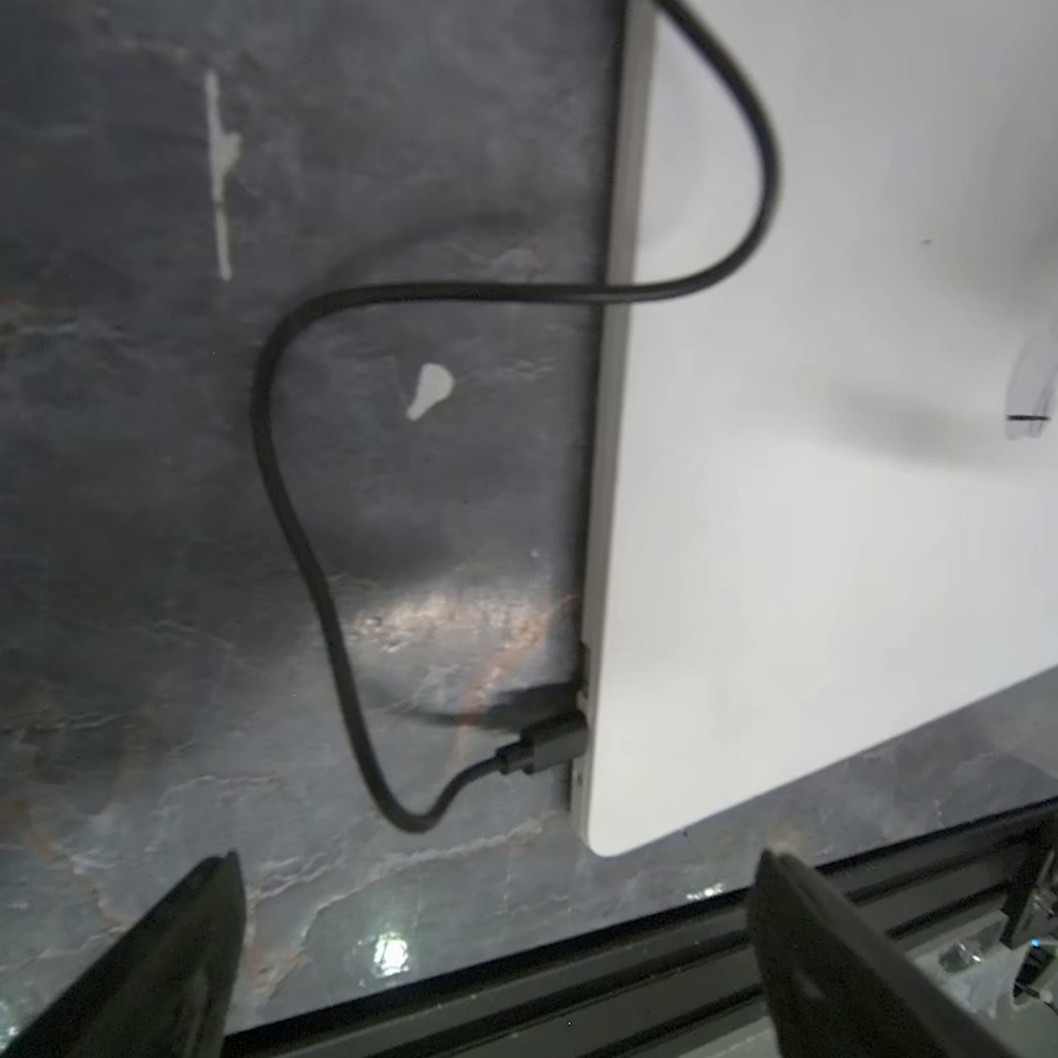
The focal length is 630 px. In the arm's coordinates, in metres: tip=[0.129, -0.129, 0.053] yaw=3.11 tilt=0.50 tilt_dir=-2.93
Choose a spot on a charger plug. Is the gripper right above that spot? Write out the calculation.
Charger plug: at (550, 744)
Spot straight below the gripper: (388, 704)
Error right in the image ≈ 0.035 m
Error up in the image ≈ -0.016 m
Image right, in the arm's axes = (cos(yaw), sin(yaw)) = (cos(3.11), sin(3.11)) = (-1.000, 0.032)
Image up, in the arm's axes = (-sin(yaw), cos(yaw)) = (-0.032, -1.000)
Move = error right × image right + error up × image up = 0.035 × (-1.000, 0.032) + (-0.016) × (-0.032, -1.000) = (-0.034, 0.017) m
Target = tip + move = (0.129, -0.129) + (-0.034, 0.017) = (0.095, -0.112) m
Length of the move = √((-0.034)² + 0.017²) = 0.038 m
Lined up (within 0.02 m)? 0.038 ≥ 0.02, so no
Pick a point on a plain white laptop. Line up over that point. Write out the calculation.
Plain white laptop: at (864, 496)
Spot straight below the gripper: (388, 704)
Error right in the image ≈ 0.129 m
Error up in the image ≈ 0.028 m
Image right, in the arm's axes = (cos(yaw), sin(yaw)) = (cos(3.11), sin(3.11)) = (-1.000, 0.032)
Image up, in the arm's axes = (-sin(yaw), cos(yaw)) = (-0.032, -1.000)
Move = error right × image right + error up × image up = 0.129 × (-1.000, 0.032) + 0.028 × (-0.032, -1.000) = (-0.130, -0.024) m
Target = tip + move = (0.129, -0.129) + (-0.130, -0.024) = (-0.001, -0.153) m
Length of the move = √((-0.130)² + (-0.024)²) = 0.132 m
Lined up before moving (within 0.02 m)? 0.132 ≥ 0.02, so no
